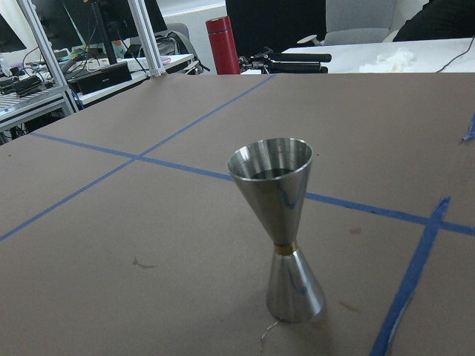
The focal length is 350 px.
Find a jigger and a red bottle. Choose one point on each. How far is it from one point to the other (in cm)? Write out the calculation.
Jigger: pixel (269, 170), depth ≈ 21.0 cm
Red bottle: pixel (220, 31), depth ≈ 87.5 cm
Difference in the image plane ≈ 37.6 cm
Depth difference = 87.5 - 21.0 = 66.5 cm
Total distance = √(difference in the image plane² + depth difference²) = √(37.6² + 66.5²) = 76.4 cm
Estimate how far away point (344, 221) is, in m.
0.308
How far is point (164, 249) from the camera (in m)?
0.325
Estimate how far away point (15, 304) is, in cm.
30.0
